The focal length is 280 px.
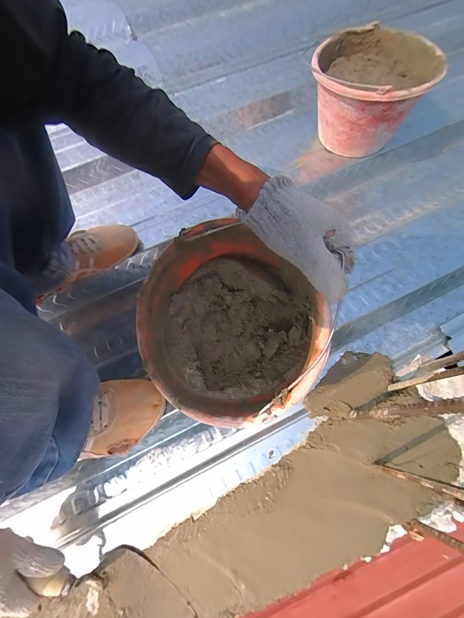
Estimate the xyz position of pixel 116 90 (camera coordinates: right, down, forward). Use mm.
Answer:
(-117, -221, 280)

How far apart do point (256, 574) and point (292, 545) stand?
67 mm

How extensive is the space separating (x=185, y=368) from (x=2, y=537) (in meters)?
0.30

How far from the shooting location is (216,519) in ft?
1.47

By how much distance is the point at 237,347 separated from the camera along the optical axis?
410 millimetres

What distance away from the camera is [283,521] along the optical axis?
0.45 m

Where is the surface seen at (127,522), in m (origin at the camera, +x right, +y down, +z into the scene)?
(-0.170, 0.348, 0.452)

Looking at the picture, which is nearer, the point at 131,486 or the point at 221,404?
the point at 221,404

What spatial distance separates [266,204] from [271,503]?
459mm

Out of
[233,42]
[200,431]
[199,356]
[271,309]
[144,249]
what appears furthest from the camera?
[233,42]

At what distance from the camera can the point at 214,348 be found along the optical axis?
401 millimetres

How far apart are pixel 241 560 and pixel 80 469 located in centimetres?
29.2

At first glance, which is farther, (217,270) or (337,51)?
(337,51)

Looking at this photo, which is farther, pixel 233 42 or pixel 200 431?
pixel 233 42

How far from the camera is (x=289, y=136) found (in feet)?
2.46

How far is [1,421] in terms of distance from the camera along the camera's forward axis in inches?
4.45

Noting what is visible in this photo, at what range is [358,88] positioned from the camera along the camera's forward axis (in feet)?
1.65

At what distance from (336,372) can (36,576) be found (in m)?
0.52

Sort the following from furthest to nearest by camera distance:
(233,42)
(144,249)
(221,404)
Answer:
(233,42)
(144,249)
(221,404)

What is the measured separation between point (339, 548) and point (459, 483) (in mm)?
228

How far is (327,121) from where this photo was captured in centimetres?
60.9

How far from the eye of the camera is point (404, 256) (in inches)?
21.54

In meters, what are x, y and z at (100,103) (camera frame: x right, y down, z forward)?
(-0.134, -0.210, 0.284)
